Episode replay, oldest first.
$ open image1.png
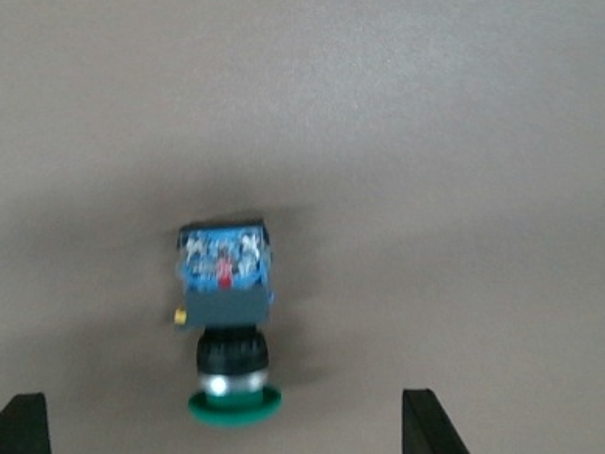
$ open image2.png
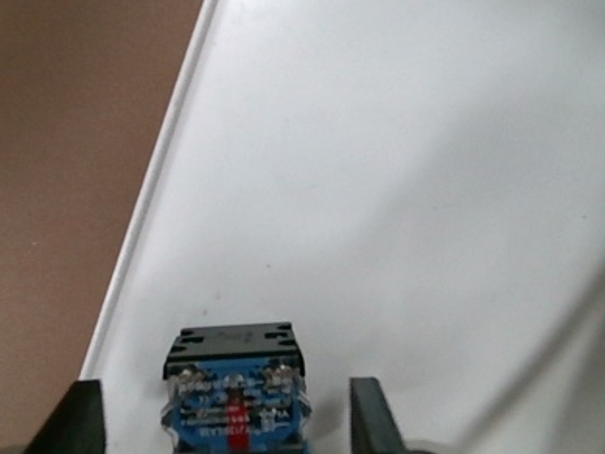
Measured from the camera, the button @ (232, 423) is 14.7 cm away.
